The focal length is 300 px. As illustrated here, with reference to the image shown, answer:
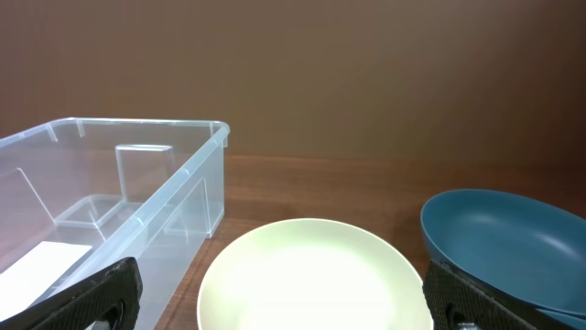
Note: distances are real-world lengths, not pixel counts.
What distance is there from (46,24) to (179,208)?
1.846 feet

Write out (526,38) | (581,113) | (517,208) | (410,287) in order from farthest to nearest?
(581,113), (526,38), (517,208), (410,287)

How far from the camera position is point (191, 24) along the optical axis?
53.9 centimetres

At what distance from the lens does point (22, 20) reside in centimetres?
57.2

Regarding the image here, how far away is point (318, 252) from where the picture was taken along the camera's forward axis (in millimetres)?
347

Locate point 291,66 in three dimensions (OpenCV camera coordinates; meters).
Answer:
(0.002, -0.182, 0.553)

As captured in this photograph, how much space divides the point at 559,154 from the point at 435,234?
40.9 centimetres

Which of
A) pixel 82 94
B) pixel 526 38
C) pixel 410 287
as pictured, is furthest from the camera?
pixel 82 94

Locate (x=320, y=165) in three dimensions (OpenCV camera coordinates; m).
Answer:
(0.061, 0.003, 0.598)

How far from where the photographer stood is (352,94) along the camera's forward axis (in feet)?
1.850

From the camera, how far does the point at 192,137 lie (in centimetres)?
42.3

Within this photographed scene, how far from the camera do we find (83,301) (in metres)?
0.068

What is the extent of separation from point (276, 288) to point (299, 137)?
13.83 inches

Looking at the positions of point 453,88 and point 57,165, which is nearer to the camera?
point 57,165

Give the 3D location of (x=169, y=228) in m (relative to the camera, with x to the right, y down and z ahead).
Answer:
(-0.109, 0.059, 0.269)

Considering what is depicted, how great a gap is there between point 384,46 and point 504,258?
0.373m

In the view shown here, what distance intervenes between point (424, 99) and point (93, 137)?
564 mm

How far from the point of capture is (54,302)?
63 mm

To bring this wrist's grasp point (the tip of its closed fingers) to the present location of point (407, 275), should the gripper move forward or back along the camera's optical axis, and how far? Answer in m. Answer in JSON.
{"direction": "forward", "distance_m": 0.183}

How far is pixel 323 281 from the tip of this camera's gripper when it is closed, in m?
0.255

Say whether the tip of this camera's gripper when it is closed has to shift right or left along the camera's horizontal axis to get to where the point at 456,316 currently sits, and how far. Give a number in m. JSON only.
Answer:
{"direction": "right", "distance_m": 0.046}

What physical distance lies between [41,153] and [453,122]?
0.679 meters

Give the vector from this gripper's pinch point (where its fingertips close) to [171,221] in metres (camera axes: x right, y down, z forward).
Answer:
(-0.108, 0.017, 0.176)

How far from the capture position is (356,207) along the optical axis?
0.465m

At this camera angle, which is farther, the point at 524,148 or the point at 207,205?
the point at 524,148

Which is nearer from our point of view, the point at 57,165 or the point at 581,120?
the point at 57,165

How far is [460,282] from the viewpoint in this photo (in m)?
0.077
